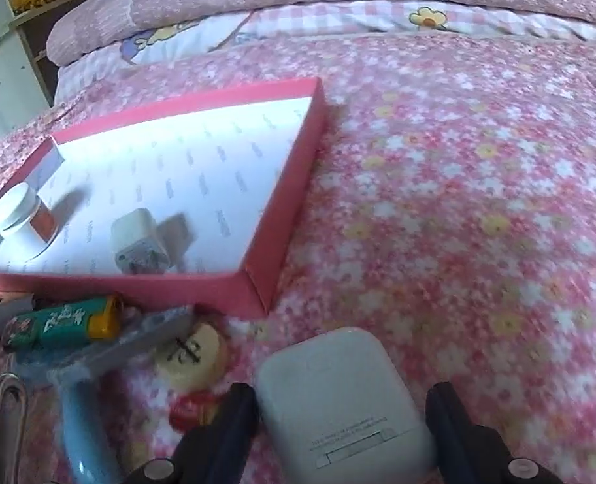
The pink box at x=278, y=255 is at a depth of 18.5 cm.
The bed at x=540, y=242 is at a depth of 16.6 cm.
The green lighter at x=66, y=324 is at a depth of 16.3 cm.
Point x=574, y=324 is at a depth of 13.3 cm.
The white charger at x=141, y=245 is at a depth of 19.0 cm.
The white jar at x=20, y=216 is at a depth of 23.0 cm.
